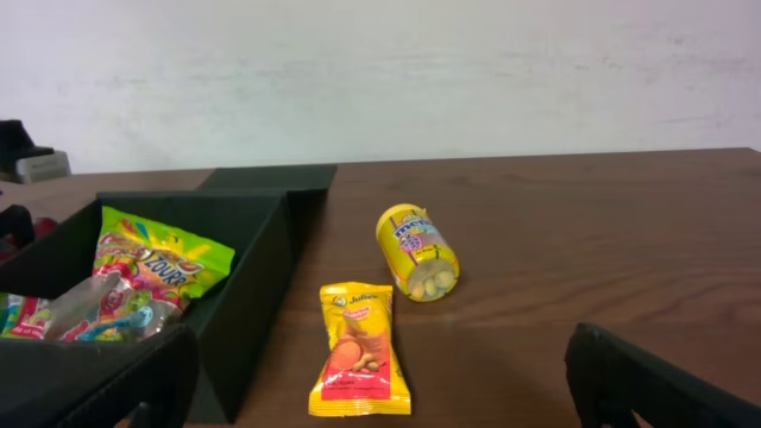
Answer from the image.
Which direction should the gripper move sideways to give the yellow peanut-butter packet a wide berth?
right

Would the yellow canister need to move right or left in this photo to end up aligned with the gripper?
left

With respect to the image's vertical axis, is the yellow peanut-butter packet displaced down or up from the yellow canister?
down

